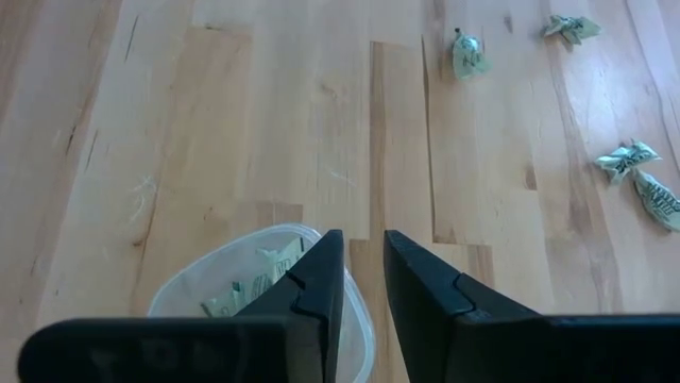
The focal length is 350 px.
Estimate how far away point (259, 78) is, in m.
0.240
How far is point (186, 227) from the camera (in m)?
0.202
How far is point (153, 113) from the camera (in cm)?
21.8
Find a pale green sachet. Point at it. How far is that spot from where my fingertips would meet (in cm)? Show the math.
Where the fingertips would meet: pixel (371, 249), depth ≈ 10.9 cm
Pale green sachet: pixel (577, 28), depth ≈ 30.4 cm
Ahead = object depth - fingertip depth = 30.4 - 10.9 = 19.5 cm
Right of the fingertips ≈ 20.2 cm
Down from the fingertips ≈ -16.2 cm
Total distance = √(ahead² + right² + down²) = √(19.5² + 20.2² + (-16.2)²) = 32.4 cm
